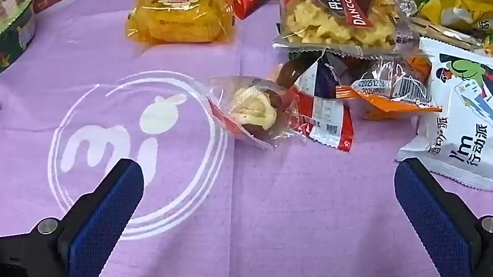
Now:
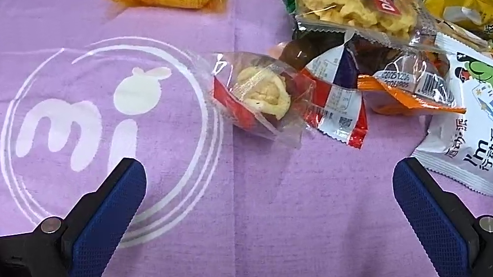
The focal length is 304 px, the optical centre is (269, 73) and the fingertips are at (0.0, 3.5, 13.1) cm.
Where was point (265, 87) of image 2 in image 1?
[252, 104]
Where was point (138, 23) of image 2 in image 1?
[160, 59]
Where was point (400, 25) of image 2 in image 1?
[375, 36]
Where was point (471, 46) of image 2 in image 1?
[458, 46]
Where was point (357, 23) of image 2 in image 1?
[333, 40]
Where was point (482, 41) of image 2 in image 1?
[472, 39]
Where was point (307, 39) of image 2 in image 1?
[301, 59]
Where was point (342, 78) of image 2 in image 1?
[322, 90]
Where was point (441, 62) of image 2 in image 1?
[426, 65]
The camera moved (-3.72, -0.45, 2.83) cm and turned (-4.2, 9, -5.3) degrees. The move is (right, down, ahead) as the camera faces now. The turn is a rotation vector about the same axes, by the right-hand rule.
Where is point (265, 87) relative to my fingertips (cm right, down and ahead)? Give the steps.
In image 1: (252, 104)
Lens distortion: small
With the camera's turn undone = (252, 104) rotated by (4.2, -9, 5.3) degrees = (202, 78)
Disparity in x = 202 - 265 = -63 px
Pixels from centre = 202 - 269 = -67 px
Depth = (focal length × move right - pixels from centre × move ahead) / disparity = (304 × (-3.72) - (-67) × 2.83) / (-63) = (-1130.88 - (-189.61)) / (-63) = -941.27 / (-63) = 14.9 cm
Right of the camera = (x - centre x) × depth / focal length = (265 - 269) × 14.9 / 304 = -0.2 cm
Down from the camera = (y - centre y) × depth / focal length = (87 - 73) × 14.9 / 304 = 0.7 cm
Offset = (right, down, depth) - fingertips = (-0.2, 0.7, 14.9) - (0.0, 3.5, 13.1) = (-0.2, -2.8, 1.8) cm
Between the fingers? no
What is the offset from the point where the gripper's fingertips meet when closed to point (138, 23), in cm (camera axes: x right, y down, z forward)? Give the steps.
In image 1: (160, 59)
Lens distortion: too large to triangulate
Estimated depth ≈ 22.0 cm
Right of the camera ≈ -10.3 cm
Down from the camera ≈ -3.9 cm
Offset = (right, down, depth) - fingertips = (-10.3, -3.9, 22.0) - (0.0, 3.5, 13.1) = (-10.3, -7.4, 8.9) cm
Between the fingers? no
